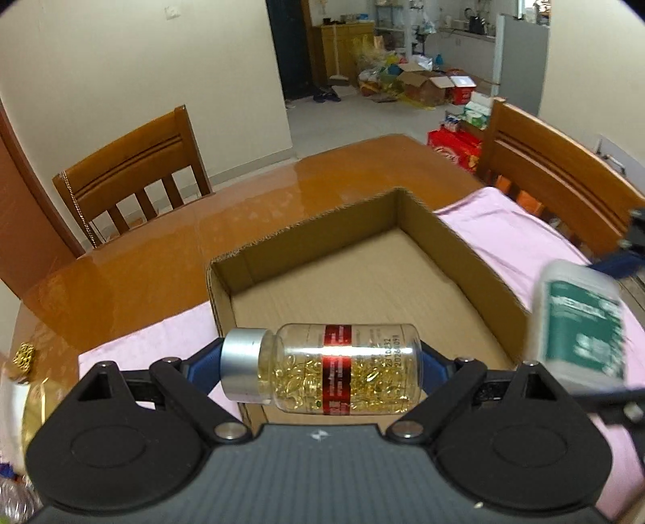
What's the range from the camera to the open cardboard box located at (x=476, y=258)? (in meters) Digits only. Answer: 0.27
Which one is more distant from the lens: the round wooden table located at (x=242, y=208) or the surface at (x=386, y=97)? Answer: surface at (x=386, y=97)
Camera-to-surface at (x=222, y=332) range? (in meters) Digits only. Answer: 0.26
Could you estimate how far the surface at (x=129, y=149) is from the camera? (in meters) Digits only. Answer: 0.59
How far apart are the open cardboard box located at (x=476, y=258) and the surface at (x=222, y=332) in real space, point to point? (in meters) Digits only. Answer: 0.25
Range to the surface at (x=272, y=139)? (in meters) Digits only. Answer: 2.03
